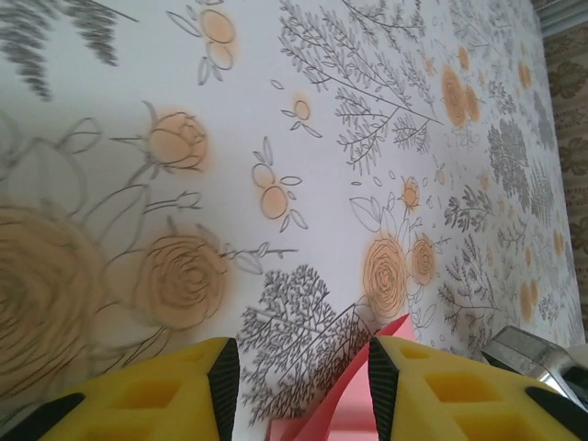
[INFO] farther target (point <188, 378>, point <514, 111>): point <514, 111>
